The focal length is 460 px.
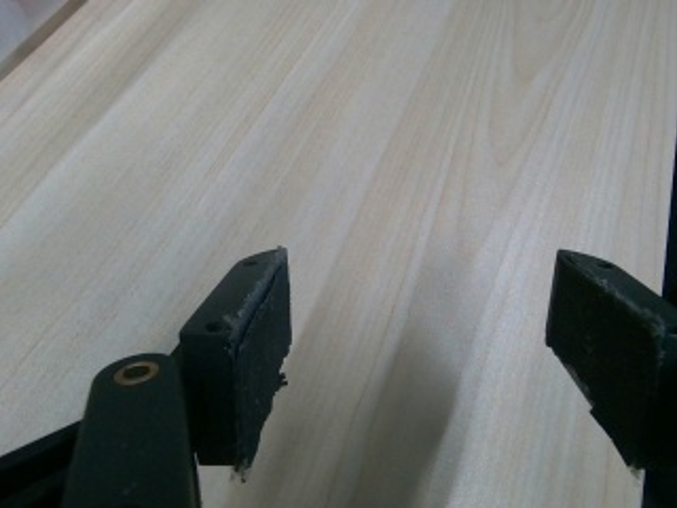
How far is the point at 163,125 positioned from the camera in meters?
0.145

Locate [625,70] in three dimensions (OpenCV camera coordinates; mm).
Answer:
(122, -78, 183)

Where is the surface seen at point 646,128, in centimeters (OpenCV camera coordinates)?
(12.4, -5.1, 17.3)

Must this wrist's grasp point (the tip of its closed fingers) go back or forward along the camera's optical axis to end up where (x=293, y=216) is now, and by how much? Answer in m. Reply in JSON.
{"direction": "forward", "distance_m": 0.027}

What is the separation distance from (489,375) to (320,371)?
4.9 centimetres

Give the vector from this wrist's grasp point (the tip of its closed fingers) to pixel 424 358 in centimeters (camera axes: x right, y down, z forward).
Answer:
(0.4, 2.2, 1.6)

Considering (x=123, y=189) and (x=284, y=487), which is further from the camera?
(x=123, y=189)

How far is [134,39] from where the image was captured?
155 mm

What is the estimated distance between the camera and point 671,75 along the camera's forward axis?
187 mm

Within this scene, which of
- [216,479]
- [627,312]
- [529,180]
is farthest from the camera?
[529,180]

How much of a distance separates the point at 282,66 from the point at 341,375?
0.105 meters

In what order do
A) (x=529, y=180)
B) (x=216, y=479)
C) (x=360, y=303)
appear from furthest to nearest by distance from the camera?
(x=529, y=180) → (x=360, y=303) → (x=216, y=479)

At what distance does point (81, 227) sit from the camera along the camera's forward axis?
0.130m

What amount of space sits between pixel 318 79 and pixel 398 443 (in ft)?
0.391

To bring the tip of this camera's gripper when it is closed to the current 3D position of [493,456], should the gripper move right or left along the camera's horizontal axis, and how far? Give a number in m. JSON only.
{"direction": "right", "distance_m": 0.022}

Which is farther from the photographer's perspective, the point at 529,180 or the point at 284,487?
the point at 529,180

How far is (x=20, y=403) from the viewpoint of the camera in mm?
113

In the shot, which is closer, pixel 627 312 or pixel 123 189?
pixel 627 312

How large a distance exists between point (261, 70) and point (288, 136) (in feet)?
0.090

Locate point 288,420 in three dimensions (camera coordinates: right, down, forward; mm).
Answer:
(-12, 42, 119)

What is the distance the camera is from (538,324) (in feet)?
0.448

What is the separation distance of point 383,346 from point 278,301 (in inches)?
2.00

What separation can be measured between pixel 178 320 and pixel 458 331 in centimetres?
7.7

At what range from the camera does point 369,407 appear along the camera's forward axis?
0.400 feet

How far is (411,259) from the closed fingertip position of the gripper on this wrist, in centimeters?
2.8

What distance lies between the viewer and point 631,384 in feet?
0.197

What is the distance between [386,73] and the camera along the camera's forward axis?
0.541 ft
